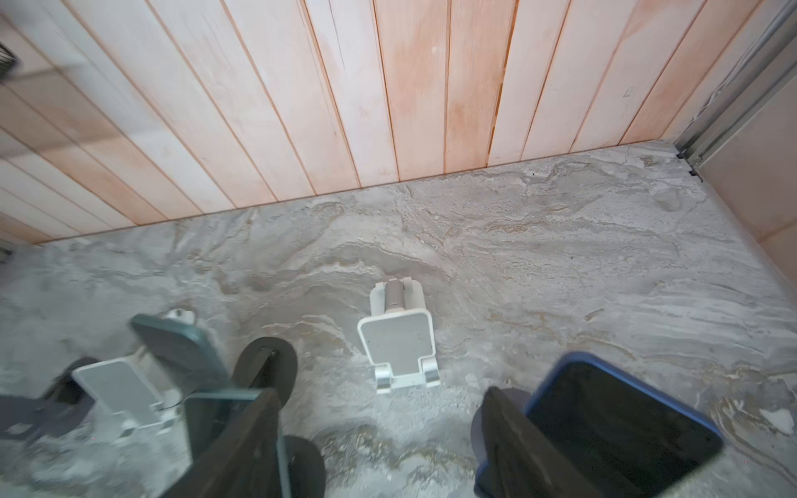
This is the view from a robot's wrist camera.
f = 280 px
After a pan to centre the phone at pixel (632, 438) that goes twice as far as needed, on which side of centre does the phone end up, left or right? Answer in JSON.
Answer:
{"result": "left"}
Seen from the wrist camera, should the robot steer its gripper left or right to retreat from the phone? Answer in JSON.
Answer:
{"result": "left"}
